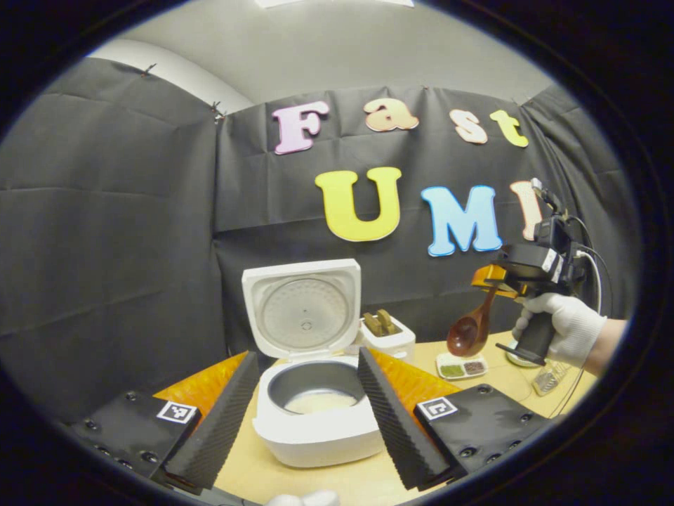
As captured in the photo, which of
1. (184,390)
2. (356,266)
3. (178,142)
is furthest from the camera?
(178,142)

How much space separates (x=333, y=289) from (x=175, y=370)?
76.5 centimetres

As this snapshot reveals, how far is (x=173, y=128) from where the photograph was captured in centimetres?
68.0

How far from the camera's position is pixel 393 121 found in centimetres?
88.9

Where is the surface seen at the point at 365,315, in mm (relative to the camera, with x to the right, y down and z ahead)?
(101, 238, 730)

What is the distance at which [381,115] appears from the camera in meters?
0.897

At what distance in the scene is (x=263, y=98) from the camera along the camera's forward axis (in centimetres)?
224.2

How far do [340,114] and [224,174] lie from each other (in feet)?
2.280

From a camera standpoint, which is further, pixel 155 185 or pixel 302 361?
pixel 155 185

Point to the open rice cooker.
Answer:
(314, 428)

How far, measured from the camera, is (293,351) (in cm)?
50.9

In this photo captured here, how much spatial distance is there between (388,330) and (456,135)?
103.1 cm

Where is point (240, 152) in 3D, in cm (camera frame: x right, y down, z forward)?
(-48.3, -59.8, 97.7)

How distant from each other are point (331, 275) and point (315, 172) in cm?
66.1

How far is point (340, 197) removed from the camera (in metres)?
0.912

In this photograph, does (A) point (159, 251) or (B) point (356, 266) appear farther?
(A) point (159, 251)

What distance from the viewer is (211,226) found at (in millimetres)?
956

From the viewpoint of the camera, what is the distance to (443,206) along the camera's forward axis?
864 mm
